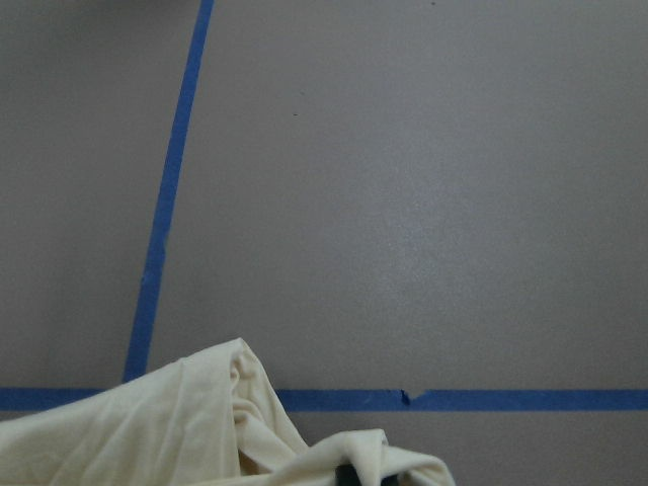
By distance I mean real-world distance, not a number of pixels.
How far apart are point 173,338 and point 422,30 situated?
299 millimetres

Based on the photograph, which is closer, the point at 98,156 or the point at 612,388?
the point at 612,388

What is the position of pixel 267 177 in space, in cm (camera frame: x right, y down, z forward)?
(-3.5, -3.9, 28.6)

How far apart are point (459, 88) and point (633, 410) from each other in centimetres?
22.9

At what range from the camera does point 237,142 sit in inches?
11.81

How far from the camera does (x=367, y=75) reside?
340mm

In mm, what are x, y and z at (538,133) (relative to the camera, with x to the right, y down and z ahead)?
(145, -74, 318)

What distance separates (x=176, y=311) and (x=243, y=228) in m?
0.06

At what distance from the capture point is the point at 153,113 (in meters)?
0.31

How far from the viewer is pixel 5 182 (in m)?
0.28

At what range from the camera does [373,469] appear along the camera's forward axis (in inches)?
6.17

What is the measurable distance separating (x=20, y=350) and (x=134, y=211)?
0.298ft

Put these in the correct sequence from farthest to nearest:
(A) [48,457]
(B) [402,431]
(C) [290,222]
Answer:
(C) [290,222]
(B) [402,431]
(A) [48,457]

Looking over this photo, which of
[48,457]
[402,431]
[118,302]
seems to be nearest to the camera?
[48,457]

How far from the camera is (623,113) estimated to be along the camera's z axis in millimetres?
333

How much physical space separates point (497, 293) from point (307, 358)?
109 millimetres

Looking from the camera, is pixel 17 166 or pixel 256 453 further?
pixel 17 166

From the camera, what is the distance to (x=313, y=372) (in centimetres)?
22.5

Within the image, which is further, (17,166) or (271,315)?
(17,166)

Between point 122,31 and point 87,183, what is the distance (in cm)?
14.6

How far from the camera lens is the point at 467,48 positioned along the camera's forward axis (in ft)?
1.19

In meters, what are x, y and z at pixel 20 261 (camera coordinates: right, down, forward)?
(-0.162, 0.011, 0.248)

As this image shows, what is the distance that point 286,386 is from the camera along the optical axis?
0.22 metres
